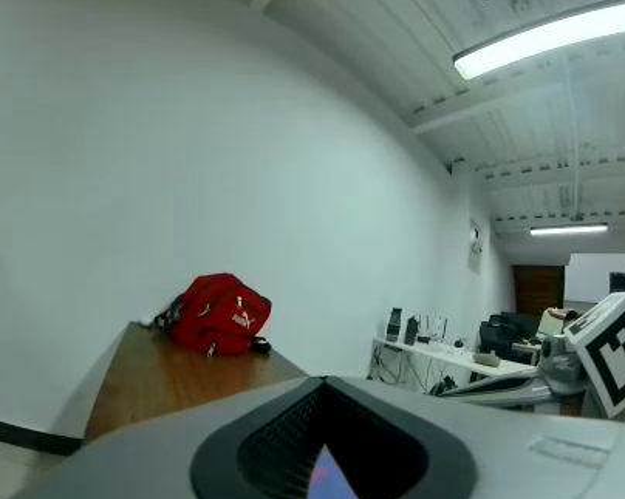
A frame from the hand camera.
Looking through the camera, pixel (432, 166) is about 2252 mm away.
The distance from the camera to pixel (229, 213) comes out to 1051 mm.
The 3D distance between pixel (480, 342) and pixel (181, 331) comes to 3549 mm.
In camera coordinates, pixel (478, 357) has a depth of 1183 mm.
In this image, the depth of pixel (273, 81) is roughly 1206 mm.
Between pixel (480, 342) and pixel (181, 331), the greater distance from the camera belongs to pixel (480, 342).
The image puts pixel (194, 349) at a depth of 715 mm.
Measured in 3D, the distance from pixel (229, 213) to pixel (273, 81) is 845 mm.
